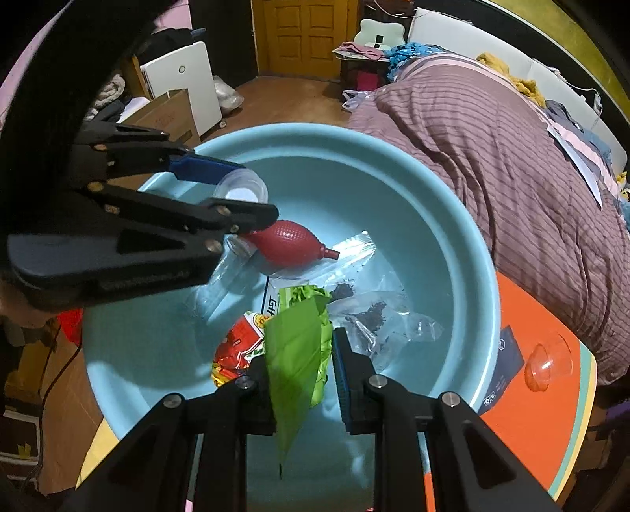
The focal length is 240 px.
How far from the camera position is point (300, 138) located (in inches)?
7.27

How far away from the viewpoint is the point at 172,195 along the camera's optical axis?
0.17 meters

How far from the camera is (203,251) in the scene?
8.5cm

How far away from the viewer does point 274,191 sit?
0.723ft

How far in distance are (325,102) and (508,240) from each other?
65.19 inches

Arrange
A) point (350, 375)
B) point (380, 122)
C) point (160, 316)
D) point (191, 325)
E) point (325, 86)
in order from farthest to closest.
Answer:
1. point (325, 86)
2. point (380, 122)
3. point (191, 325)
4. point (160, 316)
5. point (350, 375)

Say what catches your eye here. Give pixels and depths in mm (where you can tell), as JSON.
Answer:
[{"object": "green crumpled packet", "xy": [299, 342]}, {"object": "clear bottle", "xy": [221, 279]}, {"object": "clear dome cup", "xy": [547, 362]}, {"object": "light blue basin", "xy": [452, 220], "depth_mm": 139}, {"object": "clear zip bag", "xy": [377, 315]}, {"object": "red rubber bulb blower", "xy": [291, 244], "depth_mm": 196}]

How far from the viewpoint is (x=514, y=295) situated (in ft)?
0.68

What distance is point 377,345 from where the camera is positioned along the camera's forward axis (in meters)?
0.17

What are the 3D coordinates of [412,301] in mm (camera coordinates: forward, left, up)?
(169, -75, -22)

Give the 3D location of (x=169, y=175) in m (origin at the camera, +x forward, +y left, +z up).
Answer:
(0.164, 0.118, 0.080)

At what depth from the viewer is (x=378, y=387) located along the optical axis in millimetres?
73

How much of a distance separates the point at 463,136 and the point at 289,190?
34.7cm

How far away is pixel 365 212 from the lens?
0.673ft

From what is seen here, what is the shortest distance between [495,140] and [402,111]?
0.20 m

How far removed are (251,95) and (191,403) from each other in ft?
7.17

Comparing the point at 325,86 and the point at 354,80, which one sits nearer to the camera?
the point at 354,80

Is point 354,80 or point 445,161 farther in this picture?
point 354,80
